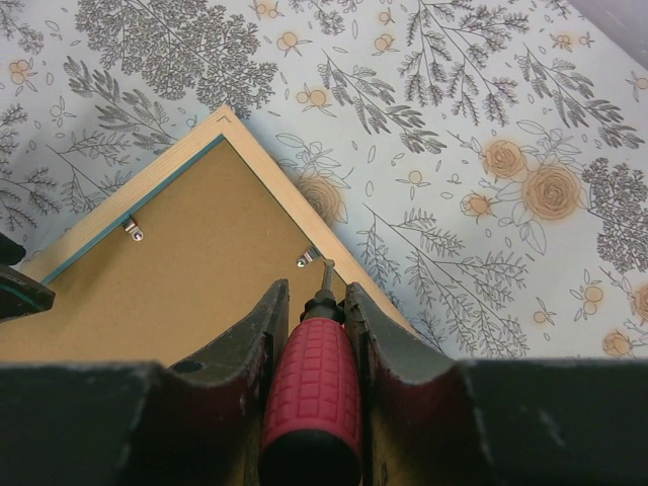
From where the picture was taken, the small metal clip at (x=306, y=260) is about 10.6 inches away.
From where the picture was taken, the red-handled screwdriver at (x=314, y=385) is about 3.6 inches away.
From where the picture was taken, point (x=133, y=269) is about 10.6 inches away.
From where the picture was taken, point (x=611, y=135) is about 11.1 inches away.
From where the picture was taken, point (x=382, y=296) is about 10.4 inches away.
From where the picture was taken, point (x=621, y=141) is about 11.1 inches away.
